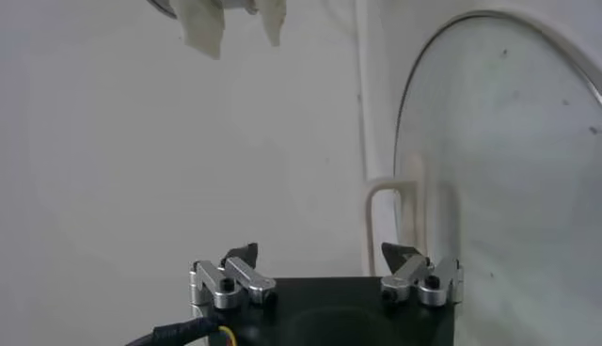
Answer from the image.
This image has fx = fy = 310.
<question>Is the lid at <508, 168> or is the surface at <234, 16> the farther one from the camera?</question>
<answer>The surface at <234, 16></answer>
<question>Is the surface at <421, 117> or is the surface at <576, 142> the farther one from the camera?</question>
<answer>The surface at <421, 117></answer>
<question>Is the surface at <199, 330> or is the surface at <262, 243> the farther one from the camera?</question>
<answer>The surface at <262, 243></answer>
